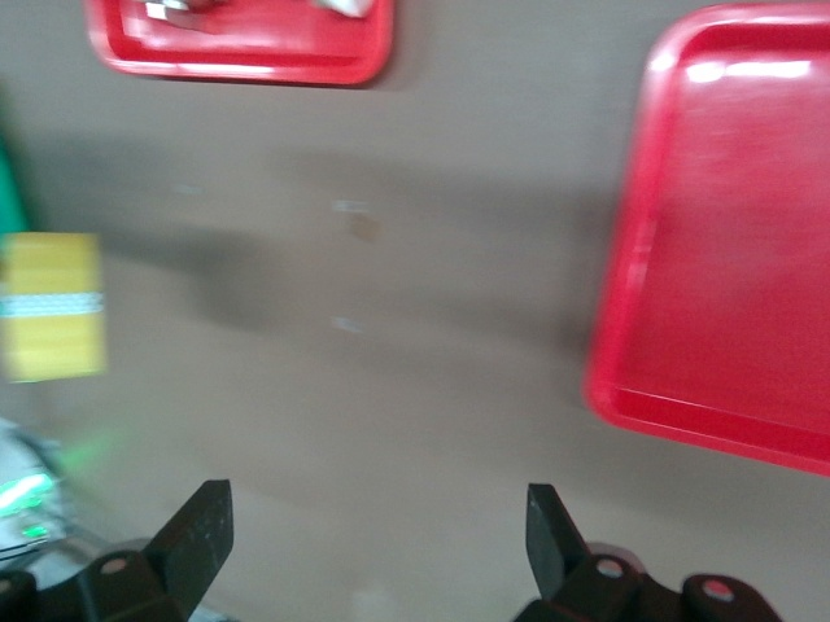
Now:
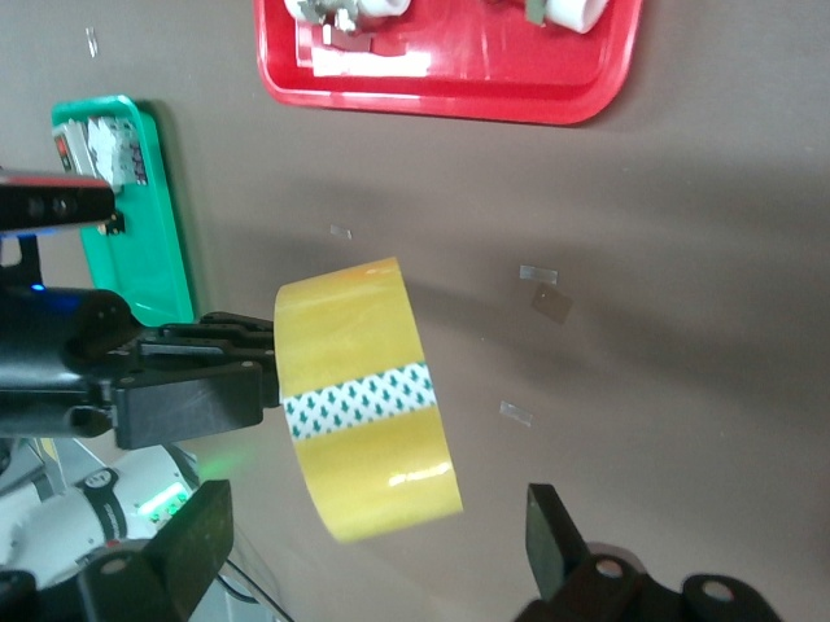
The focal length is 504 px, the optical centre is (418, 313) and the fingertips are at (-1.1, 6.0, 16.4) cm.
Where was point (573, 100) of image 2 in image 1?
[354, 66]
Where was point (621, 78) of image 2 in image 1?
[386, 50]
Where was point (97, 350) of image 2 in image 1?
out of view
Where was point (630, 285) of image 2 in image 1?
[417, 207]
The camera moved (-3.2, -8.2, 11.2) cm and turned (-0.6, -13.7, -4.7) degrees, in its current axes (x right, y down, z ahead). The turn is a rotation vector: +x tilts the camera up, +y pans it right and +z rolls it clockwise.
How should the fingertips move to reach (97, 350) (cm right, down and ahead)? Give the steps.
In image 1: out of view, so can't triangulate
Estimated depth ≈ 25.1 cm
Right of the camera ≈ -16.2 cm
Down from the camera ≈ 1.9 cm
From the fingertips = (right, down, depth) - fingertips = (-16.2, 1.9, 25.1) - (-1.1, 6.0, 16.4) = (-15.1, -4.1, 8.7) cm
Between the fingers? no
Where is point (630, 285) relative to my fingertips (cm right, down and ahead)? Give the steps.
In image 1: (417, 207)
Lens distortion: small
Corrected for the turn = (417, 207) rotated by (0.6, 13.7, 4.7) degrees = (549, 203)
Shift in y = 203 - 285 = -82 px
Pixels from centre = 203 - 313 = -110 px
Depth = (focal length × move down - pixels from centre × move ahead) / shift = (504 × (-8.2) - (-110) × 11.2) / (-82) = (-4132.8 - (-1232)) / (-82) = -2900.8 / (-82) = 35.4 cm
Right of the camera = (x - centre x) × depth / focal length = (630 - 418) × 35.4 / 504 = 14.9 cm
Down from the camera = (y - centre y) × depth / focal length = (285 - 313) × 35.4 / 504 = -2.0 cm
From the fingertips = (right, down, depth) - fingertips = (14.9, -2.0, 35.4) - (-1.1, 6.0, 16.4) = (16.0, -8.0, 19.0) cm
Between the fingers? no
